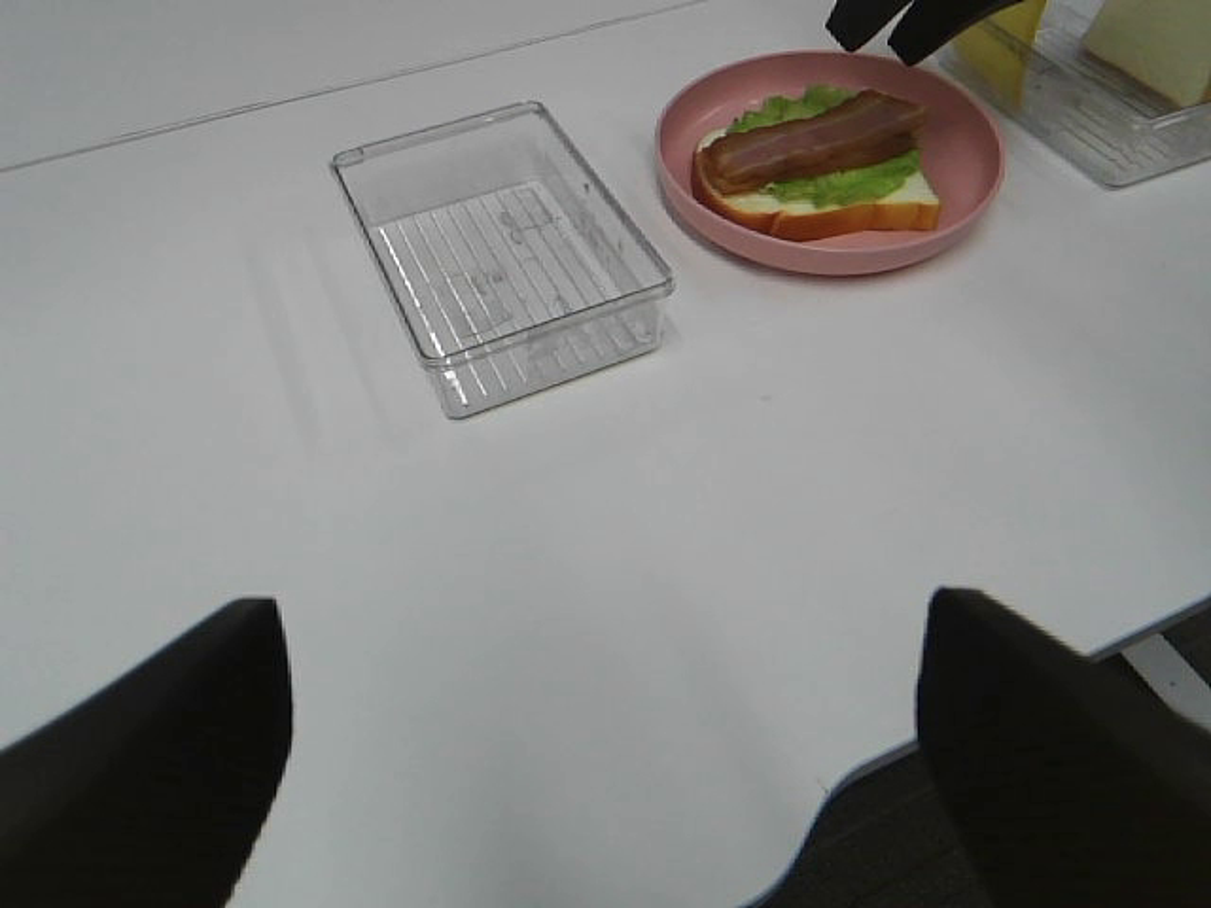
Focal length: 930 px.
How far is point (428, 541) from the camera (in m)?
0.423
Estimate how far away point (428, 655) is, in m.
0.387
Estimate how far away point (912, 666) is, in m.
0.377
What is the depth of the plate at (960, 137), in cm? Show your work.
Real size ≈ 20.3 cm
Opposite edges: (657, 162), (1003, 162)
Size in pixels = 1003 − 657 = 346 px
Depth = focal length × real size ÷ size in pixels = 930 × 20.3 ÷ 346 = 54.6 cm
